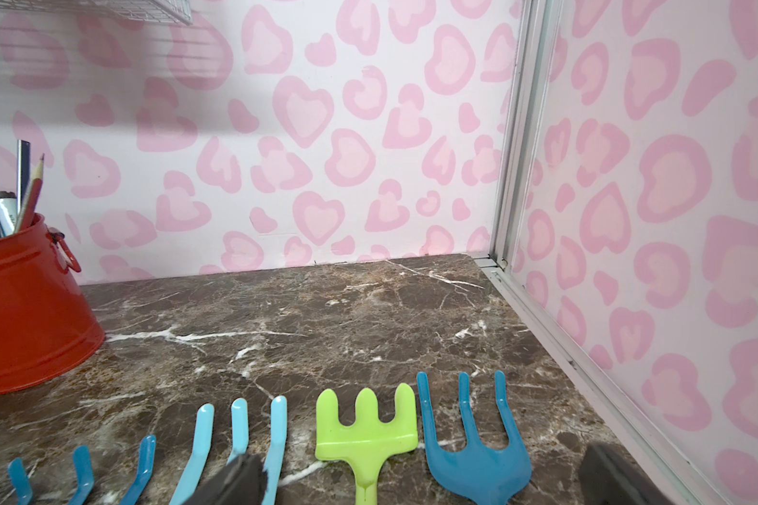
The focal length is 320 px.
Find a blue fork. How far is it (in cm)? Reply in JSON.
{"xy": [483, 473], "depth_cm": 21.1}
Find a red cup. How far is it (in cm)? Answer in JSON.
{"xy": [47, 331], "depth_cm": 27.5}
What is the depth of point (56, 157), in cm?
38.3
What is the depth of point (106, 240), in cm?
43.1
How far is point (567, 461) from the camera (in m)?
0.23
